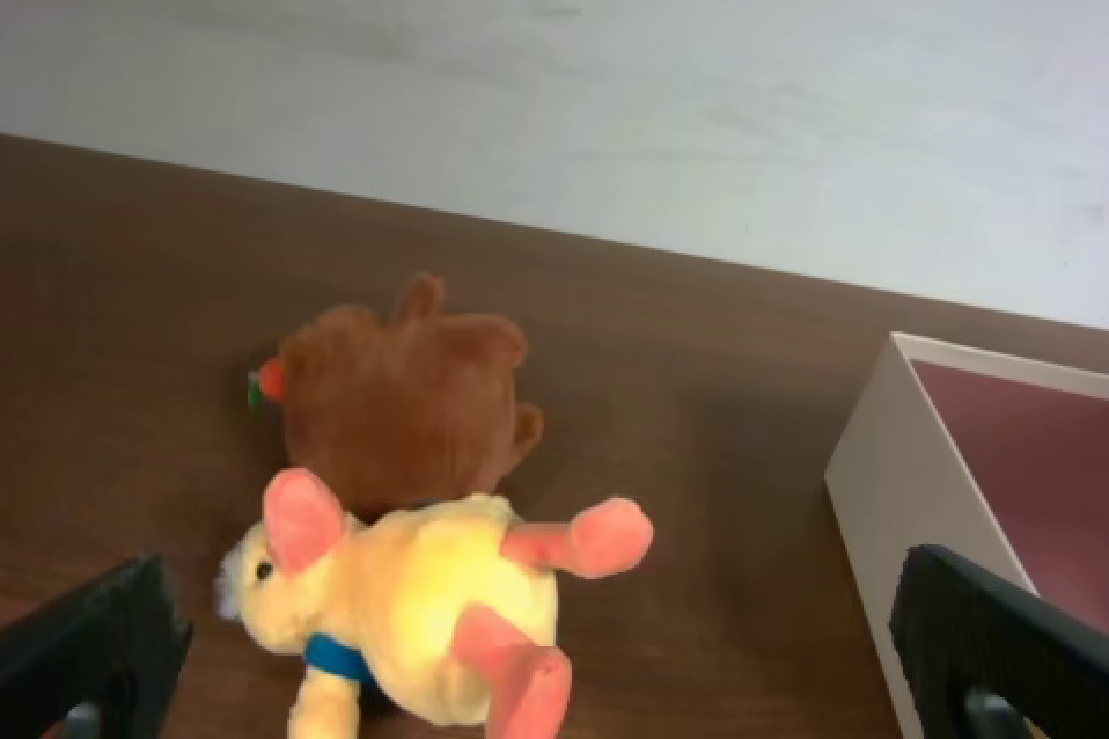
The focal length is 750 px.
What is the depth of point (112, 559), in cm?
28.6
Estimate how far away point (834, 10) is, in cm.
53.3
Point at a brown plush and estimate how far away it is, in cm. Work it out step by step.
Position in the image: (408, 425)
Edge pixels: (287, 449), (524, 355)
Size in pixels = √((524 − 287)² + (449 − 355)²) = 255 px
Physical size ≈ 10.3 cm
Depth = focal length × physical size ÷ size in pixels = 750 × 10.3 ÷ 255 = 30.3 cm
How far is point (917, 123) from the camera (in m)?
0.568
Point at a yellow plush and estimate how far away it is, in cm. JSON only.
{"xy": [413, 598], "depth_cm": 21.9}
